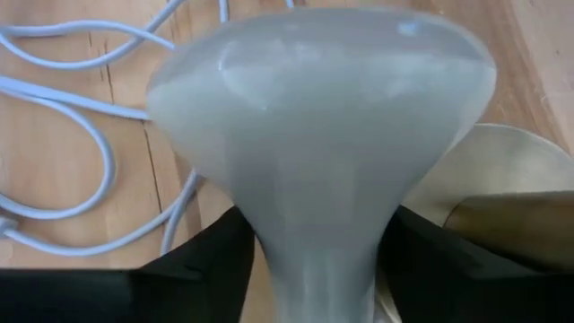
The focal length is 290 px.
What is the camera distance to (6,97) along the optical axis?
0.392ft

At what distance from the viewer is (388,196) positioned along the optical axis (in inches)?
3.29

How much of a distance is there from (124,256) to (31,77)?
8.6cm

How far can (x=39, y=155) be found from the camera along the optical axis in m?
0.11

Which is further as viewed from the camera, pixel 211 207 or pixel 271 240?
pixel 211 207

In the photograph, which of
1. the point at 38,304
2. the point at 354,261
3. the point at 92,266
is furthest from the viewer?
the point at 92,266

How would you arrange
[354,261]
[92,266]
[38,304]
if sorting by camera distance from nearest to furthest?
[38,304] → [354,261] → [92,266]

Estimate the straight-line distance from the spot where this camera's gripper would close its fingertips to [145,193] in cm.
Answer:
6.5

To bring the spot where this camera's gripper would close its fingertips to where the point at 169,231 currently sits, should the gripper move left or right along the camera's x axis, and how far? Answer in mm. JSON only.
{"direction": "left", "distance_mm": 55}

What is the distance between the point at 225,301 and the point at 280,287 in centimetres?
2.5

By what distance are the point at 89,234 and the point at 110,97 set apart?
5.5 centimetres

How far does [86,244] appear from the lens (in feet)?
0.36

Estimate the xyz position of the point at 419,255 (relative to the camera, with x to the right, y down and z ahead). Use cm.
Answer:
(3.3, 2.3, 7.3)

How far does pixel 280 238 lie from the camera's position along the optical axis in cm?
8.4

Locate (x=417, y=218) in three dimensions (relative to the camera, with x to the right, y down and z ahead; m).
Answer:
(0.038, 0.016, 0.086)

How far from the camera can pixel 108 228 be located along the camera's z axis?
109mm

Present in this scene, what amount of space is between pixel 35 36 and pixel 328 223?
0.15m

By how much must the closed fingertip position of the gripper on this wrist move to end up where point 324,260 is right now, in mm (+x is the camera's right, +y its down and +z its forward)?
(0, 9, -26)

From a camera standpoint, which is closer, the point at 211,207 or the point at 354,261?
the point at 354,261

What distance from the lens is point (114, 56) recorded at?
0.12 meters

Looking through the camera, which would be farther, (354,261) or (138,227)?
(138,227)

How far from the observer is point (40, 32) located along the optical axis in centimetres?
12.3

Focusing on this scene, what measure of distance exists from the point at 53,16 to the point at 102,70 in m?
0.03

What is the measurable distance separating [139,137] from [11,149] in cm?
5.2

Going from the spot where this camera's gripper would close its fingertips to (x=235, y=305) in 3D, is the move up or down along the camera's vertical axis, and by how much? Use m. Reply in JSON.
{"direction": "down", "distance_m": 0.018}

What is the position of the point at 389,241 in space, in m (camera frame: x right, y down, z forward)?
(0.031, 0.024, 0.089)

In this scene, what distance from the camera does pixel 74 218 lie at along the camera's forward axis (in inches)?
4.32
